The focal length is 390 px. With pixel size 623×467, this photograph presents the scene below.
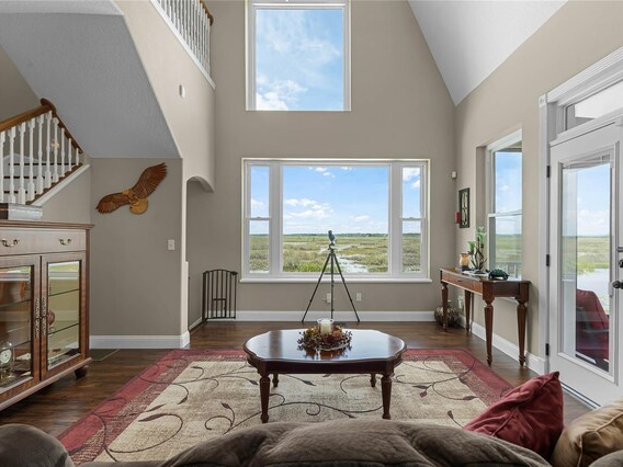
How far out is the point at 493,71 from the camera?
4.21 m

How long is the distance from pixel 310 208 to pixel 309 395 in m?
3.13

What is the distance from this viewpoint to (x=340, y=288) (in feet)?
18.0

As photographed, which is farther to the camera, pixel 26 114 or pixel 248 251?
pixel 248 251

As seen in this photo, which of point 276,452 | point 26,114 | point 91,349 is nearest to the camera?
point 276,452

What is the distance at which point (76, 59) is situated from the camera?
340cm

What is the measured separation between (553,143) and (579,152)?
349mm

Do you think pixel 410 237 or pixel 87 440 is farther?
pixel 410 237

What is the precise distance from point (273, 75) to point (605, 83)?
13.5 ft

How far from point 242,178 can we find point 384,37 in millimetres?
2782

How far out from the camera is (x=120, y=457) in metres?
2.14

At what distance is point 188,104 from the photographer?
175 inches

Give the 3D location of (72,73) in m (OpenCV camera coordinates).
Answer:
(-2.10, -1.41, 3.50)

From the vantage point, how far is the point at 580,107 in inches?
116

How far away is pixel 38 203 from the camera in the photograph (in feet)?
11.5

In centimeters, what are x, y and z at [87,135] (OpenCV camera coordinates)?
(-228, -100, 403)

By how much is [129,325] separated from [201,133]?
239cm

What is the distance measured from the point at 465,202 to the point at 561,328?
7.29 ft

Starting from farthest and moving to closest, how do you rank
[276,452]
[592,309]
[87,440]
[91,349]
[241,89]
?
[241,89]
[91,349]
[592,309]
[87,440]
[276,452]

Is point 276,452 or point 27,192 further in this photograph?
point 27,192

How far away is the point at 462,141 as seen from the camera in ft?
17.0

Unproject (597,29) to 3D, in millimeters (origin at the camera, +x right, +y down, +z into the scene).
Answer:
(1967, -1408, 2624)

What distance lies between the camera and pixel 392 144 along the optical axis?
543 cm
